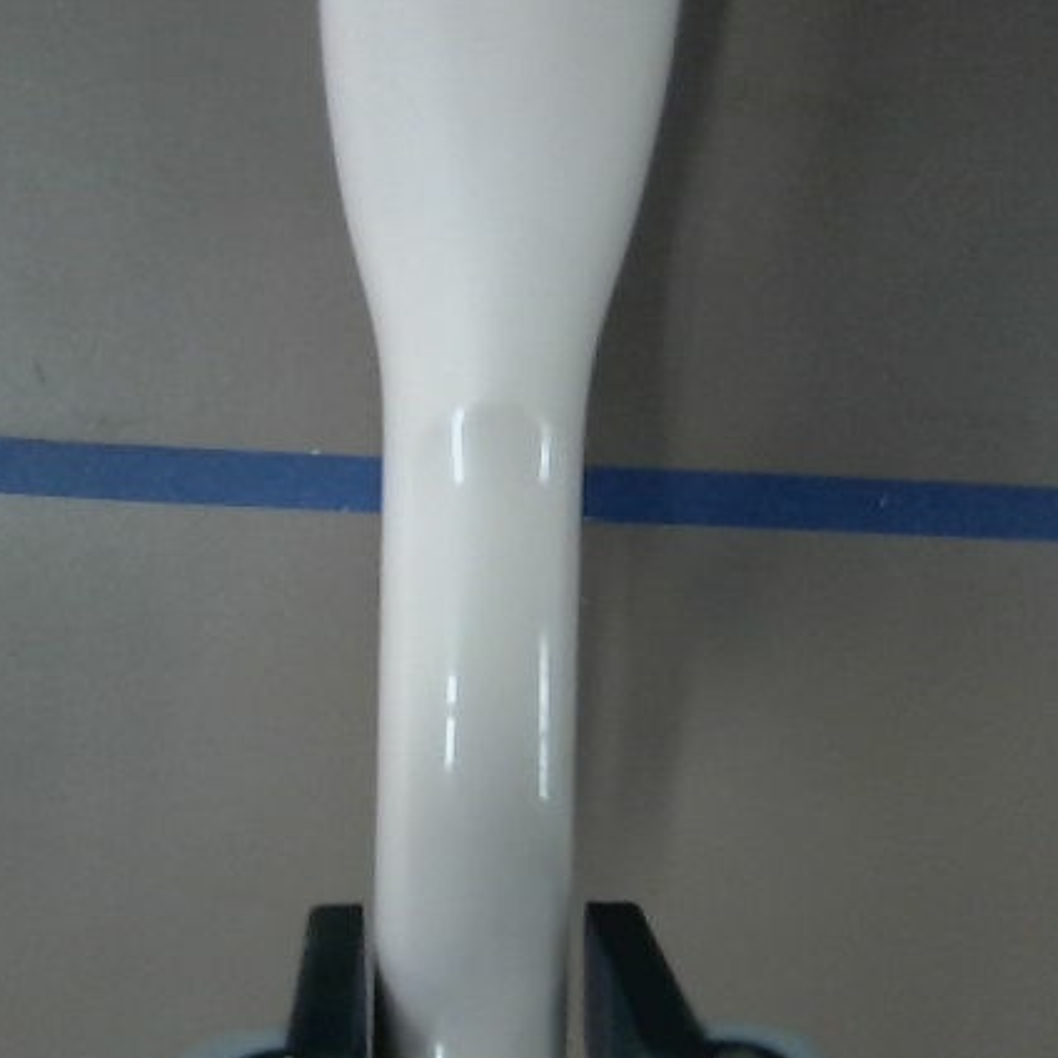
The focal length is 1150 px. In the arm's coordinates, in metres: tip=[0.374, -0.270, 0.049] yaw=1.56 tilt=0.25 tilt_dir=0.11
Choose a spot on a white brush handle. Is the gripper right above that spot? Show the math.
White brush handle: pixel (497, 83)
Going straight down, the gripper lands at: (477, 981)
Error right in the image: about 0.001 m
Error up in the image: about 0.116 m
Image right, in the arm's axes = (cos(yaw), sin(yaw)) = (cos(1.56), sin(1.56)) = (0.011, 1.000)
Image up, in the arm's axes = (-sin(yaw), cos(yaw)) = (-1.000, 0.011)
Move = error right * image right + error up * image up = 0.001 * (0.011, 1.000) + 0.116 * (-1.000, 0.011) = (-0.116, 0.002) m
Goal = tip + move = (0.374, -0.270) + (-0.116, 0.002) = (0.258, -0.268) m
Distance to move = sqrt((-0.116)^2 + 0.002^2) = 0.116 m
Lined up (within 0.02 m)? 0.116 >= 0.02, so no
